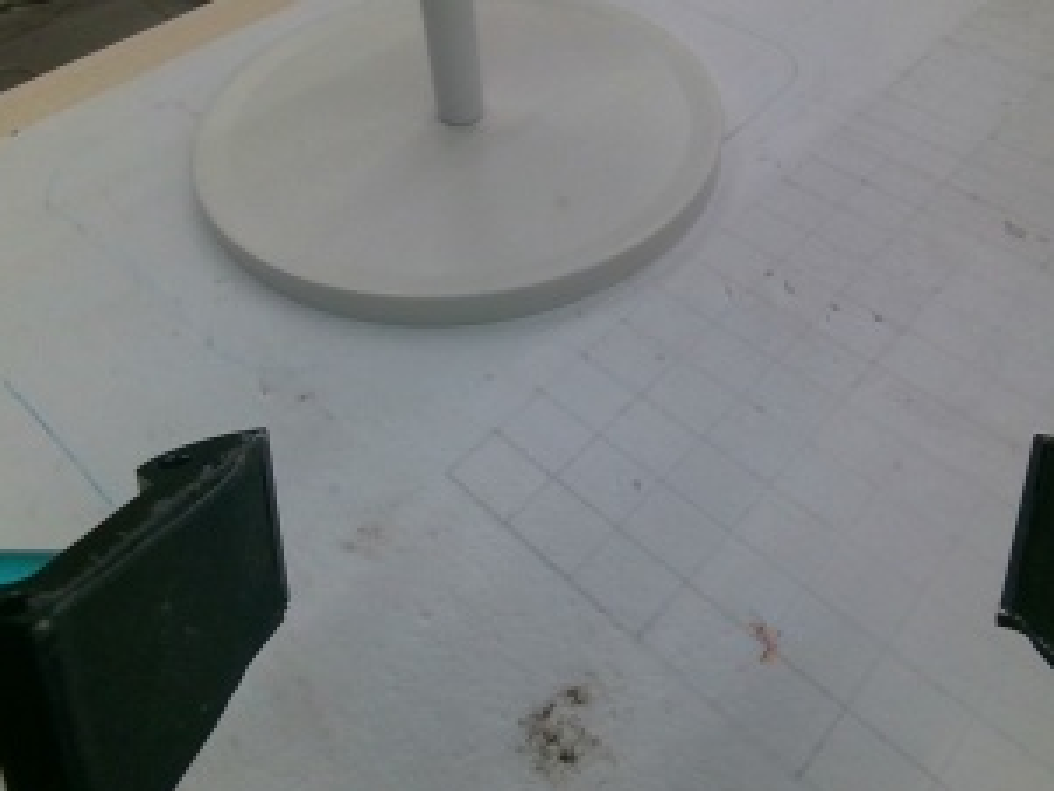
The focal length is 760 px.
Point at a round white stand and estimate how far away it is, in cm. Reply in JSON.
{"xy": [414, 218], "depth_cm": 27.3}
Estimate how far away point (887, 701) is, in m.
0.185
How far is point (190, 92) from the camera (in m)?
0.342
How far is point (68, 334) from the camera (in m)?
0.260
